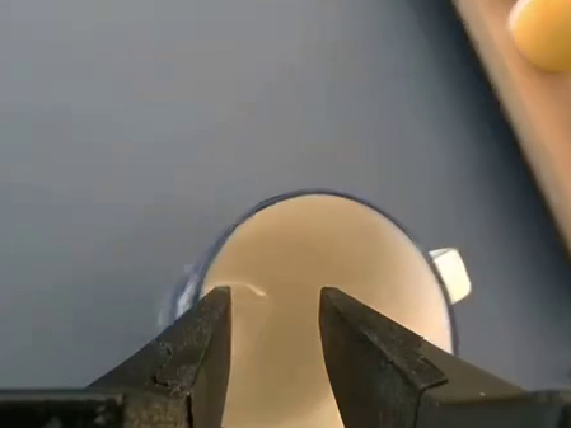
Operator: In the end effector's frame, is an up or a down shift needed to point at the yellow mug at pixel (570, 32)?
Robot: up
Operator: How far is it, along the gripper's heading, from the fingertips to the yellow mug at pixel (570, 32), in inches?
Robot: ~7.6in
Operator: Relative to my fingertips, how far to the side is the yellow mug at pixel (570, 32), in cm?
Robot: 20.1cm to the right
